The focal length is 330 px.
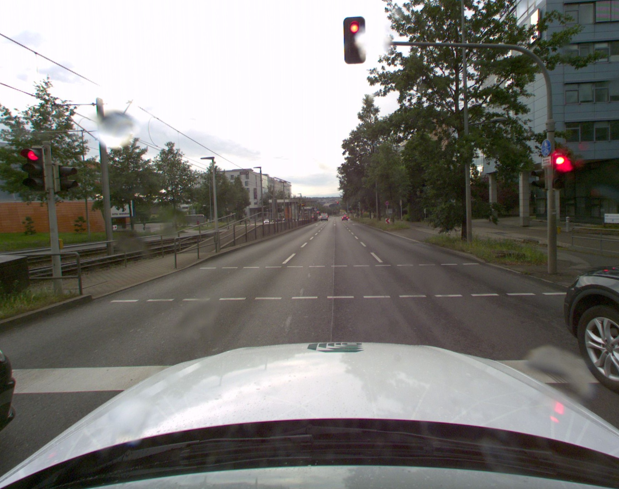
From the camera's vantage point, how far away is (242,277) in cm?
894

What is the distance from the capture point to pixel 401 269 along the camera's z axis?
9.33 m

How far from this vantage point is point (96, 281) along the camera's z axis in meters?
8.97

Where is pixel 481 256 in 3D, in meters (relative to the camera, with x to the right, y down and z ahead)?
(5.84, 0.40, 10.95)

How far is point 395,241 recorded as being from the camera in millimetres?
19379

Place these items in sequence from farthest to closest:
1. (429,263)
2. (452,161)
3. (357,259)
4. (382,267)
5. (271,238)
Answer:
(271,238) → (452,161) → (357,259) → (429,263) → (382,267)

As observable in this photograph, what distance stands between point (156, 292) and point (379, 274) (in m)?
5.37

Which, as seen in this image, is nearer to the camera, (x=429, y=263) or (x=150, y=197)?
(x=429, y=263)

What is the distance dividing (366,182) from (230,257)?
3298 centimetres

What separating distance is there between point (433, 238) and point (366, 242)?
12.6 feet

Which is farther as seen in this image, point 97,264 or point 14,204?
point 14,204

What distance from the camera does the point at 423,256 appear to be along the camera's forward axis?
12.4 m

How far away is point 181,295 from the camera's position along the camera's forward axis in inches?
280

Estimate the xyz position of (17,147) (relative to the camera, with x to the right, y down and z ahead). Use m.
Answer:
(-23.99, -7.98, 28.50)

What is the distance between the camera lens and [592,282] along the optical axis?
2.85 m

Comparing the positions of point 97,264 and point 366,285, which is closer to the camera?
point 366,285

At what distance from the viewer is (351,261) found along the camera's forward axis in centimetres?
1141

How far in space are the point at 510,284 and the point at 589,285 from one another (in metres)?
4.53

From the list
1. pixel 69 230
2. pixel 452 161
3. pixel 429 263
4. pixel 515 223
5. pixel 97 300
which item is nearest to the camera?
pixel 97 300

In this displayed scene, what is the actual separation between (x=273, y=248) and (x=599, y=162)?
36.0 meters

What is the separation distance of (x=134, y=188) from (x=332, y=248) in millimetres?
34461

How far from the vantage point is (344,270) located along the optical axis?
9588 millimetres

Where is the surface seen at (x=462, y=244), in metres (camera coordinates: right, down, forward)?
(6.45, -0.01, 13.67)
